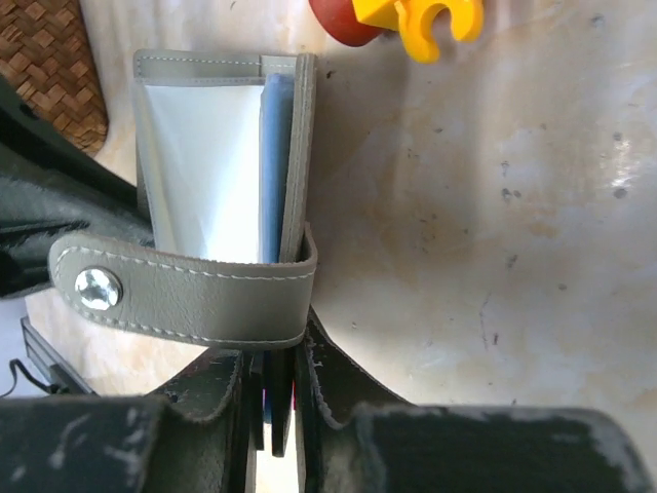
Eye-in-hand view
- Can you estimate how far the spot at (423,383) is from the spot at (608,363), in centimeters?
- Around 5.6 cm
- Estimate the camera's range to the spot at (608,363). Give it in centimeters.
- Around 11.1 cm
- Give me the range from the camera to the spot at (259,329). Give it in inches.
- Around 3.6 in
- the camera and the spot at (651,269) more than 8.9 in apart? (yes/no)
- No
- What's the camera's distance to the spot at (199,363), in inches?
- Around 3.6 in
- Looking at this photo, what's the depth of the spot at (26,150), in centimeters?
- Around 17.4 cm
